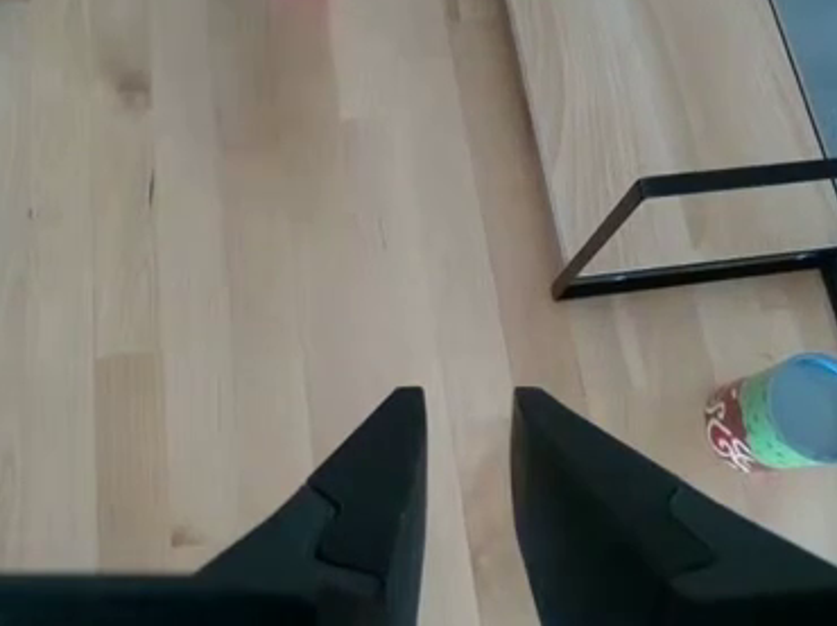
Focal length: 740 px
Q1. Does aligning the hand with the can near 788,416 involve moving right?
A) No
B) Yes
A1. B

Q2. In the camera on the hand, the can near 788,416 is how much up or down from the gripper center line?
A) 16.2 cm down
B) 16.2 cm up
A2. A

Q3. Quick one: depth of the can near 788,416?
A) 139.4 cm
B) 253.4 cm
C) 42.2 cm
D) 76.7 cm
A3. C

